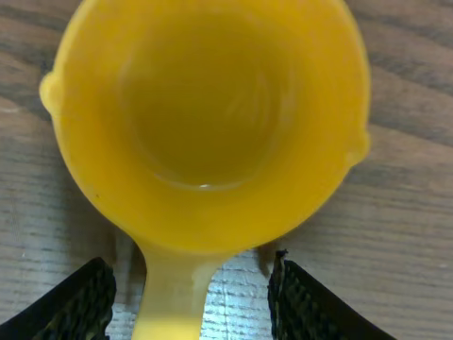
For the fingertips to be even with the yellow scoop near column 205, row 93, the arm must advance 21mm.
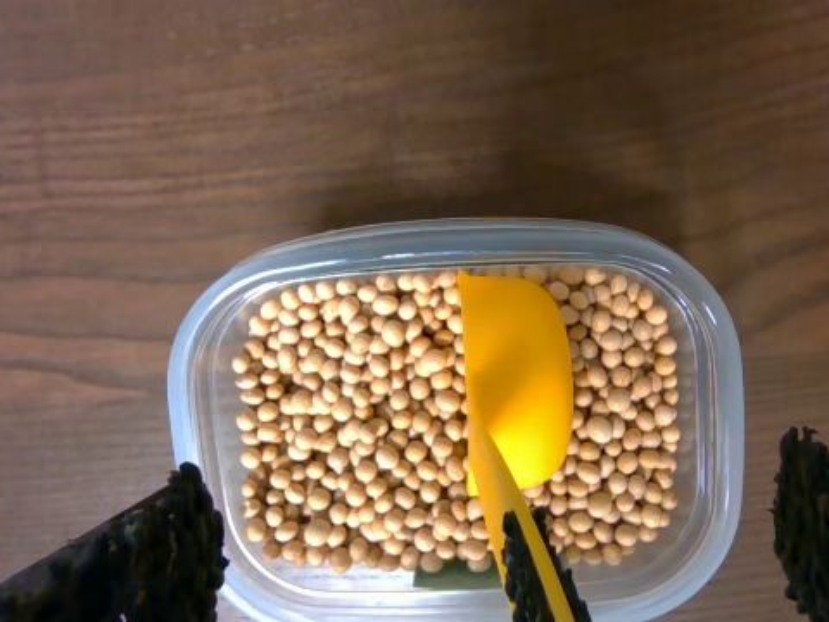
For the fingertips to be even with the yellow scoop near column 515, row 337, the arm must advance 61mm.
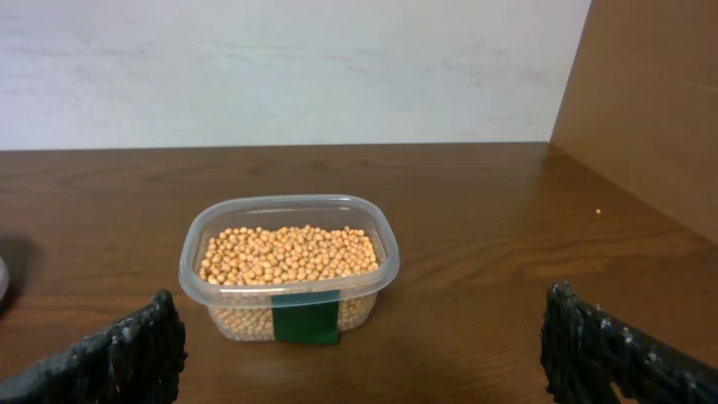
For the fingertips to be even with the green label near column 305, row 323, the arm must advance 129mm.
